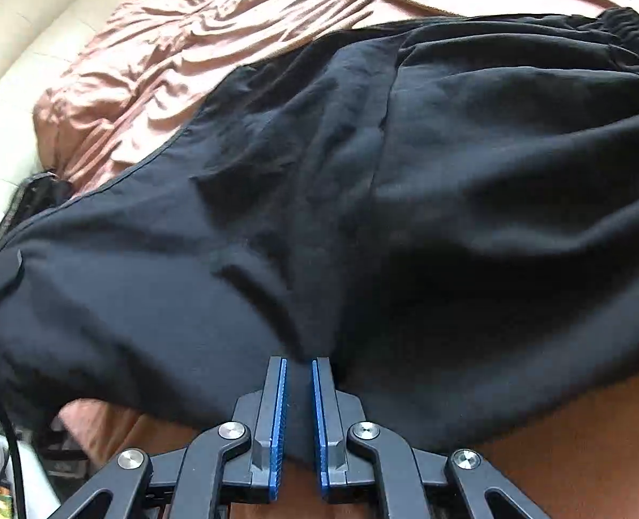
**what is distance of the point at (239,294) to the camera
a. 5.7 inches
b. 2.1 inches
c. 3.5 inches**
a

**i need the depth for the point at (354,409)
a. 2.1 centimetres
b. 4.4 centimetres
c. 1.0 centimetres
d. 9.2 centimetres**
d

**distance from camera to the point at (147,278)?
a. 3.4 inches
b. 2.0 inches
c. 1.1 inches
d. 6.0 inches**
d

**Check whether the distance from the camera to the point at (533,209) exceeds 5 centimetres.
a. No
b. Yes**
b

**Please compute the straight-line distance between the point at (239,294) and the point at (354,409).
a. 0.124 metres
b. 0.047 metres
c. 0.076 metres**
c

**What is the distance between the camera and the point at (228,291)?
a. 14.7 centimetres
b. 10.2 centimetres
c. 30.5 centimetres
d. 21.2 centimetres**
a

